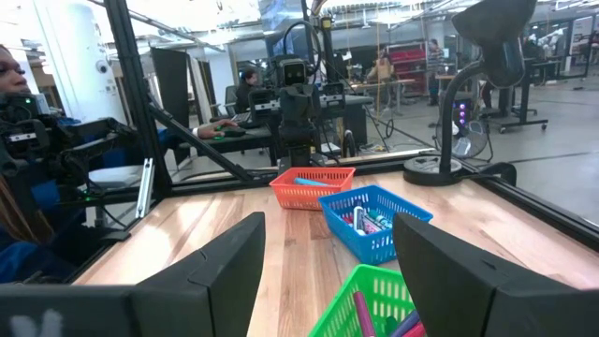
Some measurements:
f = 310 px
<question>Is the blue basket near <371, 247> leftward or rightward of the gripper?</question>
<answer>Right</answer>
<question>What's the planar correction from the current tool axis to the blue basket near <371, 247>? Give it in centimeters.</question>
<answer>Right 7.7 cm and down 17.5 cm</answer>
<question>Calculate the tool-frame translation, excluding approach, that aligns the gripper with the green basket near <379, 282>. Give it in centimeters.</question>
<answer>Right 6.6 cm and down 15.6 cm</answer>
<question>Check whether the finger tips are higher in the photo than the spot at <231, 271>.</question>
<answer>Yes</answer>
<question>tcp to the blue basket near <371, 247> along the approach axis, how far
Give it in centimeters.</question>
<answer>23.5 cm</answer>
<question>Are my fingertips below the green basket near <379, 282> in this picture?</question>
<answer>No</answer>
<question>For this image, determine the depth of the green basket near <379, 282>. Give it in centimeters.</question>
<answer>30.3 cm</answer>
